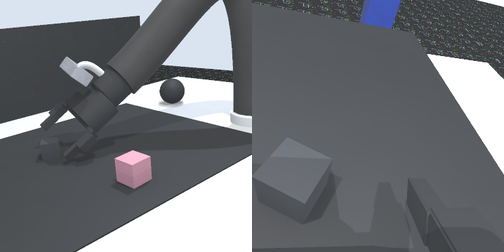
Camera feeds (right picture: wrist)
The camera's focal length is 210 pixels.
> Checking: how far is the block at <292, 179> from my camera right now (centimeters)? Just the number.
10.6
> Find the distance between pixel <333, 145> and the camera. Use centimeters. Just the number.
16.6
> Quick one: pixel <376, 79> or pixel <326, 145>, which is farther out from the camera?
pixel <376, 79>
